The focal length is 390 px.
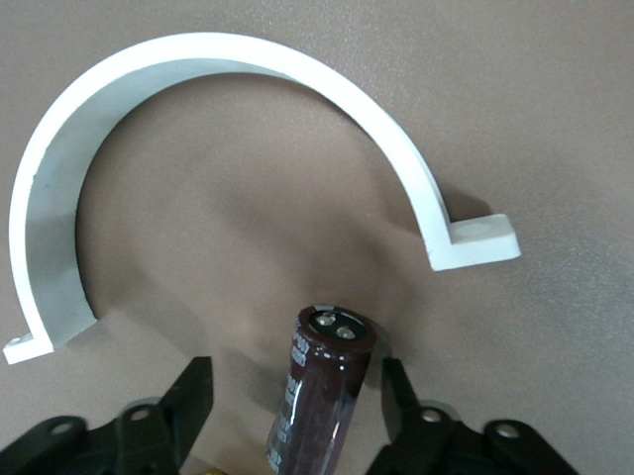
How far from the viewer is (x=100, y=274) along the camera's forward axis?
167 mm

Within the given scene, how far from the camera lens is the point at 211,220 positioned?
0.151m

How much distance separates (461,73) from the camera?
0.123 meters

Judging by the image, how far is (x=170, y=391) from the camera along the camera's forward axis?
128 mm

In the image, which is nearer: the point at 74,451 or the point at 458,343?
the point at 74,451

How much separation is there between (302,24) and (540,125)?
0.085 metres

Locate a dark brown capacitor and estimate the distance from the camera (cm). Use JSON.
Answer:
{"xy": [322, 392], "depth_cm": 13.0}

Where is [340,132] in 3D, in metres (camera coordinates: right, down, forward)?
(0.007, -0.038, 0.134)

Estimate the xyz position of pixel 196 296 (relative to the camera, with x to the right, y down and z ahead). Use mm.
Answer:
(-52, 23, 161)

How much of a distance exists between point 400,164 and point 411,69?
0.037 metres

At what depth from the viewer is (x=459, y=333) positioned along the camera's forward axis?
146mm

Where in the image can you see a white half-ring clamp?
(214, 53)

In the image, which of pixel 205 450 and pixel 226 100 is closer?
pixel 226 100

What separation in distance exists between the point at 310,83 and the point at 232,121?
0.041 m

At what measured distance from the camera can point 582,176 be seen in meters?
0.125

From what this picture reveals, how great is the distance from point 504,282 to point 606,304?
35 mm

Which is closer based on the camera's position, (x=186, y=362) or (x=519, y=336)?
(x=519, y=336)

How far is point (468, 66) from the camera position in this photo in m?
0.122

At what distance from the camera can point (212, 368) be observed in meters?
0.169
